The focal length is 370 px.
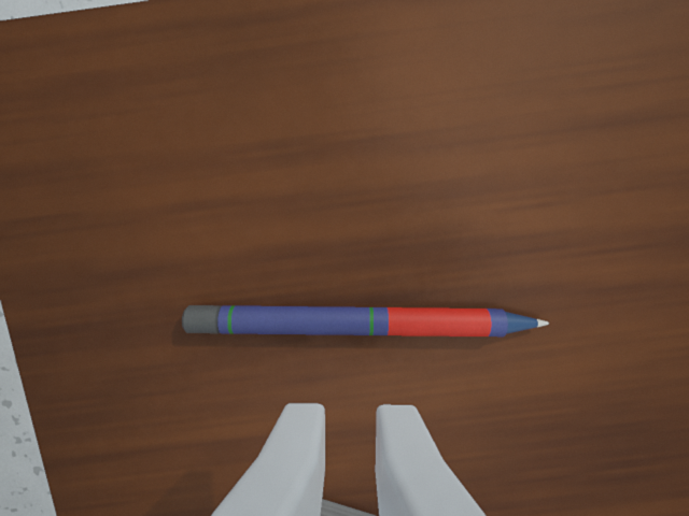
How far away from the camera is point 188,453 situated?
137 millimetres

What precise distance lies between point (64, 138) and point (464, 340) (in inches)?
5.96

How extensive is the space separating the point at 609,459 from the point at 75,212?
21.0 cm

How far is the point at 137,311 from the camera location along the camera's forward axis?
0.425ft

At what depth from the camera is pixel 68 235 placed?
0.413 ft

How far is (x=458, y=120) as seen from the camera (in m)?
0.121

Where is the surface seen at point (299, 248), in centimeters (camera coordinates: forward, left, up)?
(12.7, 1.5, 0.3)

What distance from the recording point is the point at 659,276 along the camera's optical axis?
0.128 m

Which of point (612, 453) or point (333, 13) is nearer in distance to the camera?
point (333, 13)

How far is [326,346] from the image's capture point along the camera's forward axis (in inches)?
5.18

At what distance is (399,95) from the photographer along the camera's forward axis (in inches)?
4.71

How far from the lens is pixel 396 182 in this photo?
0.405 feet

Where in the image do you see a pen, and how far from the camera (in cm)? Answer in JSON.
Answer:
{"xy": [354, 320], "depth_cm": 12.1}

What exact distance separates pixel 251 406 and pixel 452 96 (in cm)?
12.8

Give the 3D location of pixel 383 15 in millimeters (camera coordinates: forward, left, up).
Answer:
(116, -12, 76)

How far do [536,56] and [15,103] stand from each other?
0.169 metres
